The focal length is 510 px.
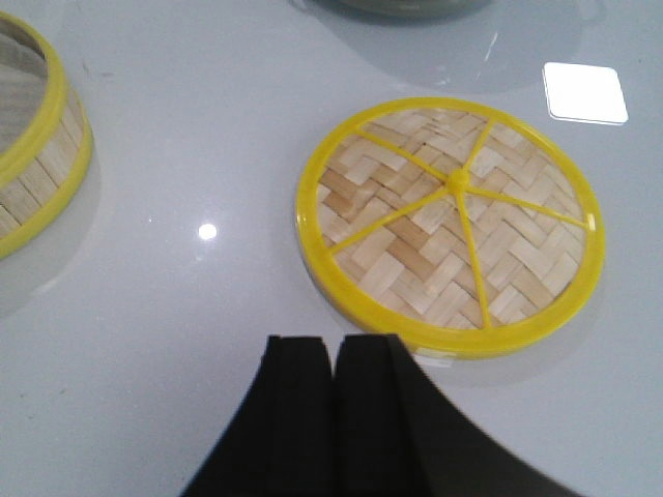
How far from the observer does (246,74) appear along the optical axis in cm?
45.9

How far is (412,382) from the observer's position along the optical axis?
94 millimetres

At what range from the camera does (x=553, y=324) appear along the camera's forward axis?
326 mm

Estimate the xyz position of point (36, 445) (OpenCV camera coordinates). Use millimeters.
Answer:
(-167, 120, 294)

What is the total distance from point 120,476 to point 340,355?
0.788 feet

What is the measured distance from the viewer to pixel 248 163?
0.408 meters

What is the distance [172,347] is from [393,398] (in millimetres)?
262

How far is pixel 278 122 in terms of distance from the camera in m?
0.431

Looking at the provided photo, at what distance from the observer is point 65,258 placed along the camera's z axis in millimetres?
357

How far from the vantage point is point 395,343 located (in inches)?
4.35

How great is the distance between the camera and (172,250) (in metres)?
0.364

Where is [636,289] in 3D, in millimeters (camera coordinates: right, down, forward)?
(218, 37, 364)

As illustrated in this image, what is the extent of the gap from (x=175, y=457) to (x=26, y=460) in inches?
3.27

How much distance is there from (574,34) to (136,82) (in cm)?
41.9

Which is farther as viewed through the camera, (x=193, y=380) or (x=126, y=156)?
(x=126, y=156)

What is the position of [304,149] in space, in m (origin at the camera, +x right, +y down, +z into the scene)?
(-0.020, -0.071, 0.417)

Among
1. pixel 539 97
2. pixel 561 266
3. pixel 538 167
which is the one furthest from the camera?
pixel 539 97

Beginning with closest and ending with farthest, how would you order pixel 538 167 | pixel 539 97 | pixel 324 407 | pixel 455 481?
1. pixel 455 481
2. pixel 324 407
3. pixel 538 167
4. pixel 539 97

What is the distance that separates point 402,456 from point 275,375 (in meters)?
0.029

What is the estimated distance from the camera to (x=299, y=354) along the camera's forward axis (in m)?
0.106

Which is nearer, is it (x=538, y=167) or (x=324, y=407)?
(x=324, y=407)

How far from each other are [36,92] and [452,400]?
376 mm

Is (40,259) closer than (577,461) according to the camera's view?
No
